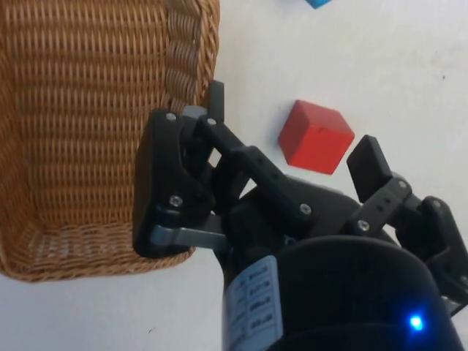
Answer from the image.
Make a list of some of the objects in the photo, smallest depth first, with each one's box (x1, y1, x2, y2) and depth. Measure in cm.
1. brown wicker basket: [0, 0, 219, 282]; 38.6 cm
2. red cube: [279, 100, 355, 175]; 41.3 cm

